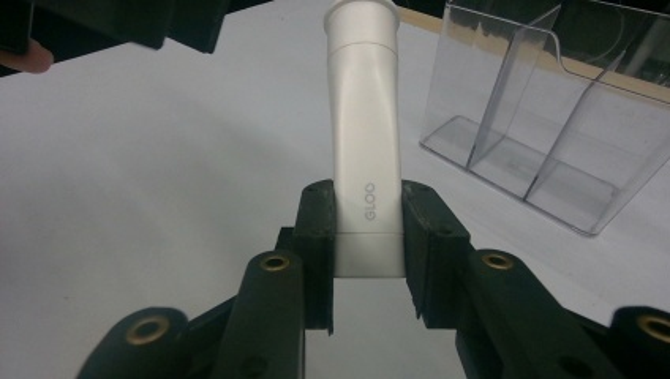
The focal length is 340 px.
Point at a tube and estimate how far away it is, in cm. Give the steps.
Location: (364, 135)
Opposite edges: (333, 139), (398, 138)
Span in the image = √((398 − 333)² + (139 − 138)²) = 65 px
Physical span ≈ 1.6 cm
Depth = focal length × physical span / span in the image = 340 × 1.6 / 65 = 8.4 cm
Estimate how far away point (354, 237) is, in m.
0.084
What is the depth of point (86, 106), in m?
0.303
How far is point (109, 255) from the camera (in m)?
0.194
